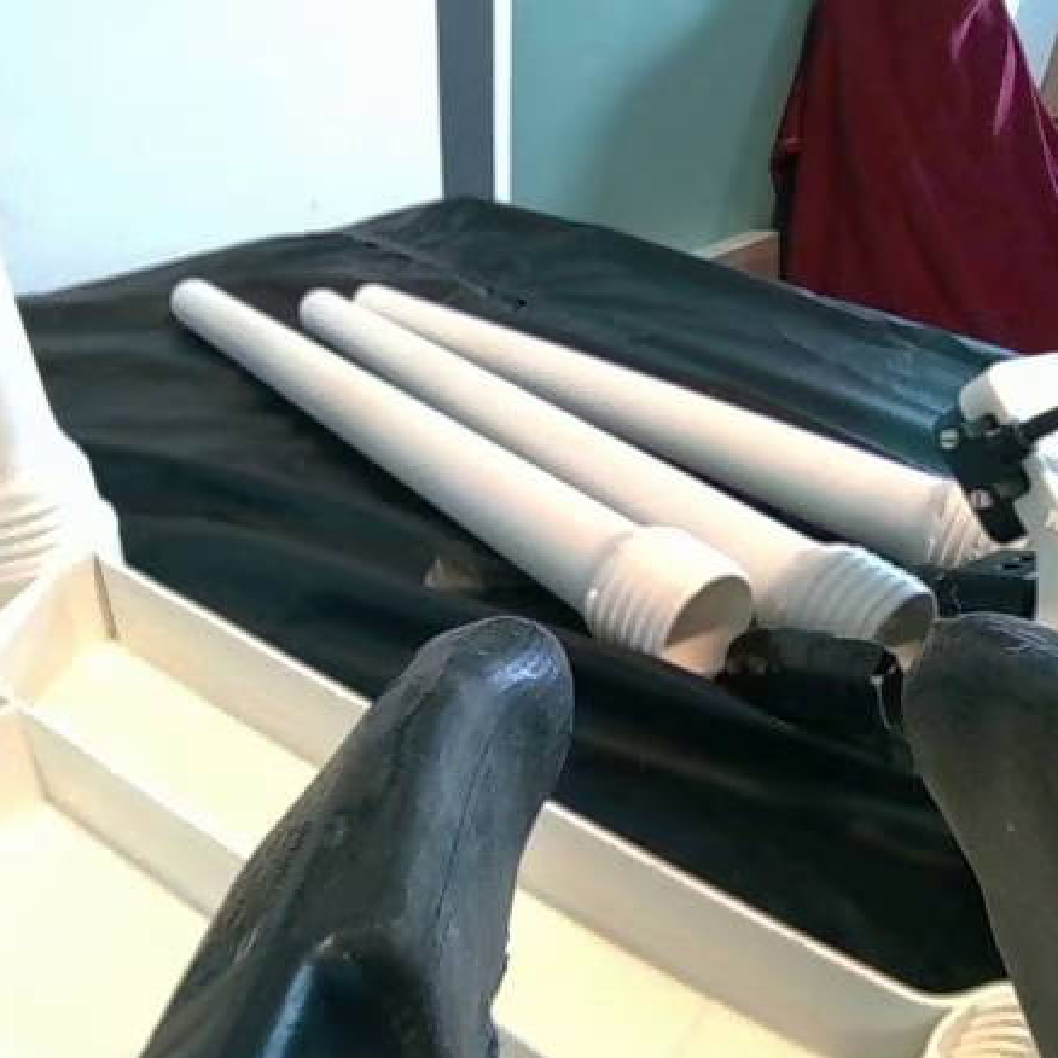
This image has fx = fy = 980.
**Question:** the round corner socket at column 670, row 597, width
**Answer:** 58 millimeters

